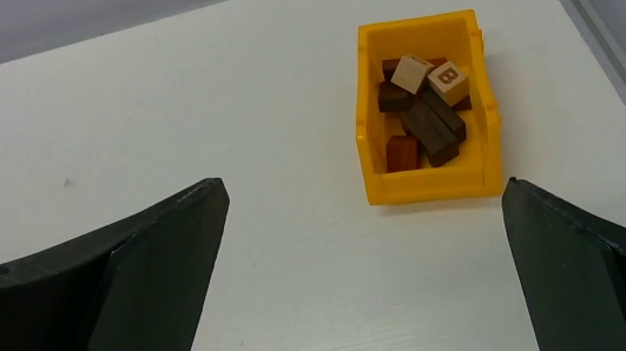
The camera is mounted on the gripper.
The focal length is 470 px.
Operator: Is the small yellow bin near (424,185) left or right of the fingertips from this viewpoint?
Robot: right
Operator: Advancing 200 mm: do the gripper fingertips pass the small yellow bin near (424,185)?
Robot: yes
